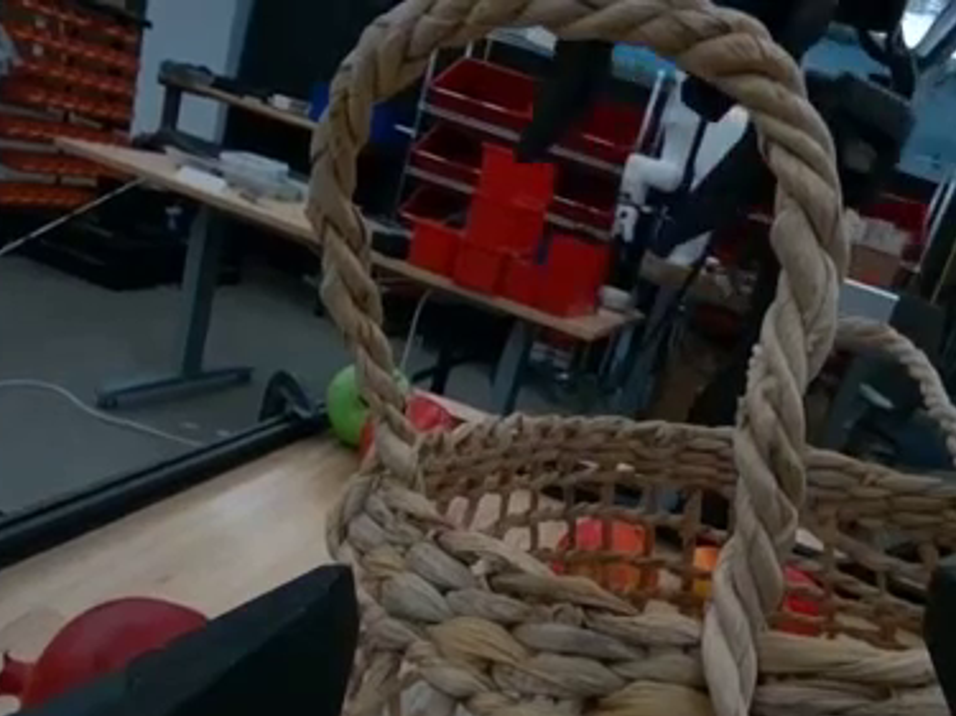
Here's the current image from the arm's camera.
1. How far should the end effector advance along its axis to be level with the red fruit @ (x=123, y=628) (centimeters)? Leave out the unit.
18.9
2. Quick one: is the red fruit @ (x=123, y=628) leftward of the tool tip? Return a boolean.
true
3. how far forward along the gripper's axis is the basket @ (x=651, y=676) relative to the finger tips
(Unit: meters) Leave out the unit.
0.022
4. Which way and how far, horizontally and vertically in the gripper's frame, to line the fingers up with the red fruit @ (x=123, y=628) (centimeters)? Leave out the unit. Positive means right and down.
-19.3, 11.7
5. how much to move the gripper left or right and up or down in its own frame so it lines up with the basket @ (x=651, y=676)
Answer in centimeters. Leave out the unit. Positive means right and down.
0.2, 2.5
